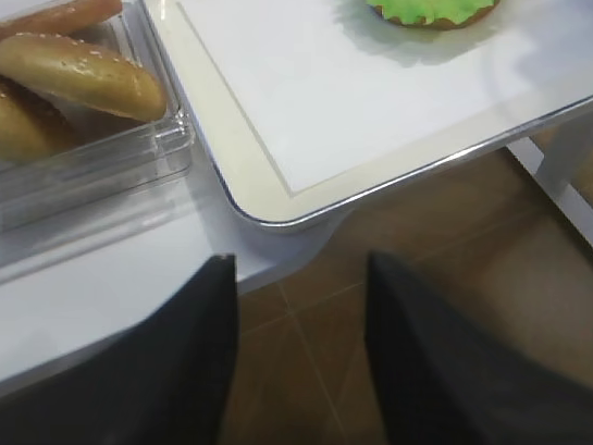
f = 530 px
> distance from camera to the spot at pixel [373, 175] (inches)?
11.4
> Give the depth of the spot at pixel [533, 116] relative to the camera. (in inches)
11.9
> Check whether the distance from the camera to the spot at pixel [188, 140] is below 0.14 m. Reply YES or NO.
NO
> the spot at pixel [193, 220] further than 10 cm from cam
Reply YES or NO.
YES
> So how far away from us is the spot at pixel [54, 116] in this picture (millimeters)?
275
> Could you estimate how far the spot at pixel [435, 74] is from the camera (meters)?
0.330
